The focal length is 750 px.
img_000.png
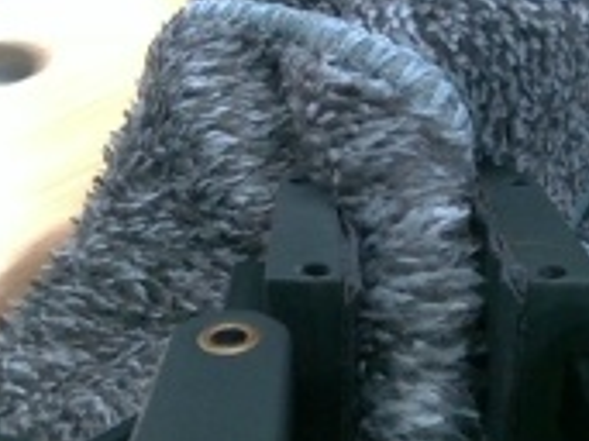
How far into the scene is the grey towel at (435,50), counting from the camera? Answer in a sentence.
It's 11.0cm away.
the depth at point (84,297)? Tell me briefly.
Roughly 11.4cm.
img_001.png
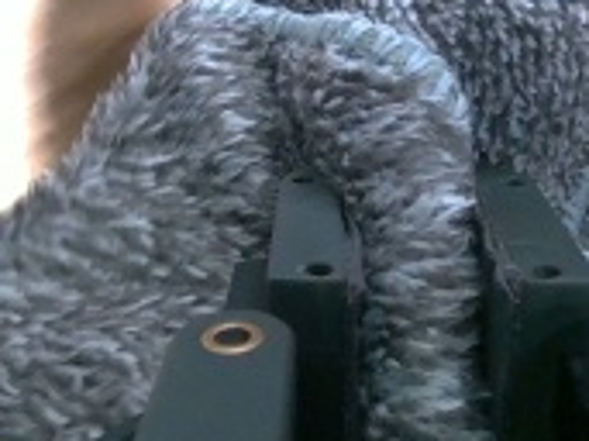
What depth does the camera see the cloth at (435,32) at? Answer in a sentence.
I'd say 11.1cm.
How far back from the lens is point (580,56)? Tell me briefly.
Around 11.5cm.
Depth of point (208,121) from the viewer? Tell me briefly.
About 11.4cm.
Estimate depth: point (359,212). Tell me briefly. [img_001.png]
About 10.0cm from the camera.
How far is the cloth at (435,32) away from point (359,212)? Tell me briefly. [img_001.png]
Somewhere around 3.2cm.
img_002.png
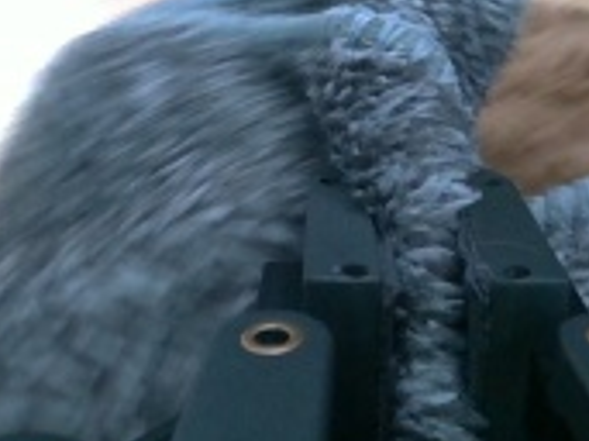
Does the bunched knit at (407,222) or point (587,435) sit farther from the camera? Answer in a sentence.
The bunched knit at (407,222) is farther.
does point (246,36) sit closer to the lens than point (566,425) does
No.
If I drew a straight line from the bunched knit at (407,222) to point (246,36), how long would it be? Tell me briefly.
Around 4.6cm, point to point.
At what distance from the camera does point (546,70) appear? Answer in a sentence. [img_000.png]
It's 11.3cm away.
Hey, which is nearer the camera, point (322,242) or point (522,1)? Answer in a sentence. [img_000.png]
Point (322,242) is in front.
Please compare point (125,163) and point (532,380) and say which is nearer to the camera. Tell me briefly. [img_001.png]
Should be point (532,380).
